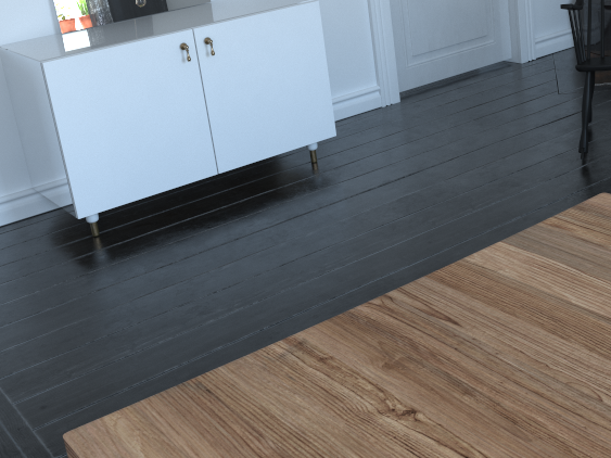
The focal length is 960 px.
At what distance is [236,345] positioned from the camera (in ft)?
9.45

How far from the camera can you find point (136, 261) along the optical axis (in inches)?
141

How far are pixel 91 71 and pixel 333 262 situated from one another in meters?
1.17

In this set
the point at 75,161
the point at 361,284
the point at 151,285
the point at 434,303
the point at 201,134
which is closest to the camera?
the point at 434,303

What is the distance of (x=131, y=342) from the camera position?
2999 mm

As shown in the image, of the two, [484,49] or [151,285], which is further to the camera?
[484,49]

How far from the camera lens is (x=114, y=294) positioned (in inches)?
131

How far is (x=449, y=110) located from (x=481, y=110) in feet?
0.55

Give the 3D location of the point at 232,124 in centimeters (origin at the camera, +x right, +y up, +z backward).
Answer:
(-30, 44, -398)

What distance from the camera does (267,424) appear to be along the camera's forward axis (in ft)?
3.91

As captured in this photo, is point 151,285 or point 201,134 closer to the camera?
point 151,285

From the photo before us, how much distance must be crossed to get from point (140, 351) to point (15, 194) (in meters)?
1.48

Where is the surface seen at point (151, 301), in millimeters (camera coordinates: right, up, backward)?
(-506, -236, -3247)

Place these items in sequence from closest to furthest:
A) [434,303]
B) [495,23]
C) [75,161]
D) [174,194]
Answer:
[434,303] < [75,161] < [174,194] < [495,23]

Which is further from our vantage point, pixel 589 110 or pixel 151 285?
pixel 589 110

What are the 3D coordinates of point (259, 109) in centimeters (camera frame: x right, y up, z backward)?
(-19, 51, -403)

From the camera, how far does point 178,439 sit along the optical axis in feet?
3.91

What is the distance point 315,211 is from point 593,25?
260 centimetres

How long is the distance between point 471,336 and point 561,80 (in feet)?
13.2

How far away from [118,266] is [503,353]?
2.48 meters

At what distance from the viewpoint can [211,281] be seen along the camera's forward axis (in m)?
3.32

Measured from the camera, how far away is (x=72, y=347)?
3.02 m

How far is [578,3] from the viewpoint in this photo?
13.3 ft
